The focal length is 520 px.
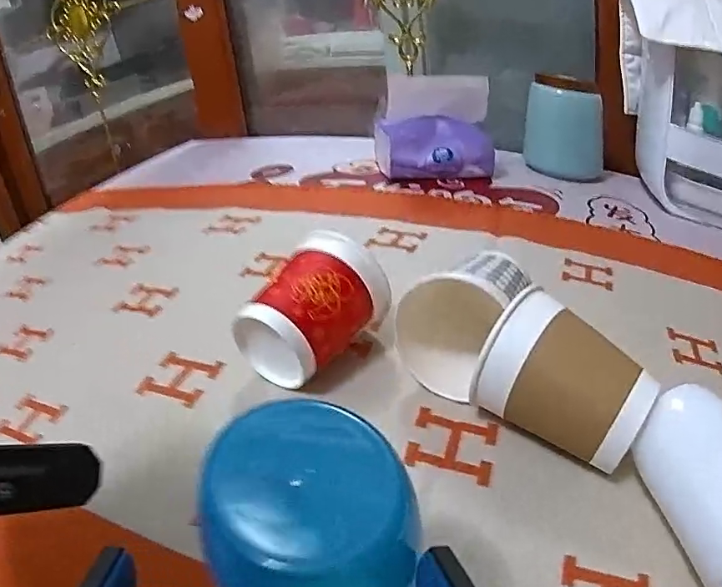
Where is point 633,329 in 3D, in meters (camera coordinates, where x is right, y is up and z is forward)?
(0.199, -0.014, 0.335)

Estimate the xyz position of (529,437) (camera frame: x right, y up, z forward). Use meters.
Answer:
(0.090, -0.070, 0.250)

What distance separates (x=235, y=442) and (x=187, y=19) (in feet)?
2.885

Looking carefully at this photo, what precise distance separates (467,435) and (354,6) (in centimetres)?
71.8

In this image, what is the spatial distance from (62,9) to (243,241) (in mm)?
878

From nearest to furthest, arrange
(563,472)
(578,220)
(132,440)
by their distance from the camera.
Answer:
(563,472) → (132,440) → (578,220)

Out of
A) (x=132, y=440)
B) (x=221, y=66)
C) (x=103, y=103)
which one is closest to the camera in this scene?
(x=132, y=440)

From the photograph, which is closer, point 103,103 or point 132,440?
point 132,440

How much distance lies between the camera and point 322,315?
27.2cm

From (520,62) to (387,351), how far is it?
1.988 feet

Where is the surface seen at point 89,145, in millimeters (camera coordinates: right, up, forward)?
(-648, 408, 1123)

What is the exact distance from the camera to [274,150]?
759mm

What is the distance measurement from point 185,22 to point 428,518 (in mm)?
878

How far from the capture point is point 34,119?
1.083 metres

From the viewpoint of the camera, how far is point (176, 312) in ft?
1.197

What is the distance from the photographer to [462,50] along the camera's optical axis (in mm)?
724

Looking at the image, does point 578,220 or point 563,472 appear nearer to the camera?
point 563,472

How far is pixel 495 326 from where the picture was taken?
9.09 inches

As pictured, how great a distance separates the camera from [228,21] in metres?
0.785

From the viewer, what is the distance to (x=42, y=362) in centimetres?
32.2

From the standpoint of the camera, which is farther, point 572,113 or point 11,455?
point 572,113

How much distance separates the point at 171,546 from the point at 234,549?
12.3 centimetres

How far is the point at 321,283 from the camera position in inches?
10.95
